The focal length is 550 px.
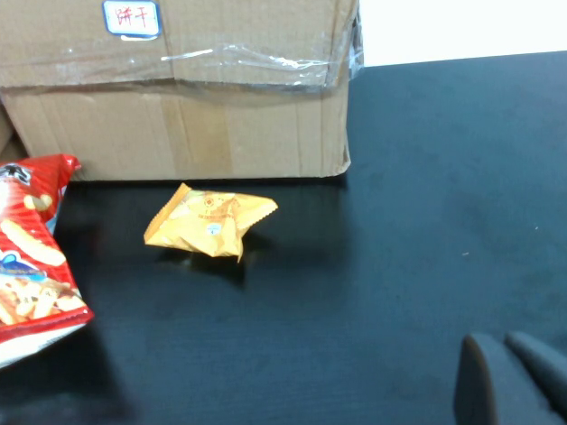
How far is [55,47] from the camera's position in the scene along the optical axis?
40.4 cm

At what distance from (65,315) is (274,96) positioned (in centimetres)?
21.8

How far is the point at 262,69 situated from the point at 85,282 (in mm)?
205

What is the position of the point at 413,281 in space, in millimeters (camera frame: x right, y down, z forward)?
(95, 51, 399)

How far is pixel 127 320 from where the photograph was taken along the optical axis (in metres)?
0.381

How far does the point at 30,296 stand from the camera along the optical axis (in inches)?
13.27

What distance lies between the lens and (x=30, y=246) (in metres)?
0.356

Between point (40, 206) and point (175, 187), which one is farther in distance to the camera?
point (175, 187)

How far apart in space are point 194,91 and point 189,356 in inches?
7.90

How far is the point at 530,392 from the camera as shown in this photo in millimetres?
90

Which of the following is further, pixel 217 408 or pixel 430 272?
pixel 430 272

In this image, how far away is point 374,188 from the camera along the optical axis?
0.480 meters

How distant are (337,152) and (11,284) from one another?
10.53 inches

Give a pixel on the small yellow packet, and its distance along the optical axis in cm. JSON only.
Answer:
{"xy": [211, 222], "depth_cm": 41.9}

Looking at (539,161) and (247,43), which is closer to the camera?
(247,43)

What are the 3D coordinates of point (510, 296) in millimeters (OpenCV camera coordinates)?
(159, 59, 386)

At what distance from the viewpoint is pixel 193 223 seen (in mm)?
422

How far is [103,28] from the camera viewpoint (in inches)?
15.35
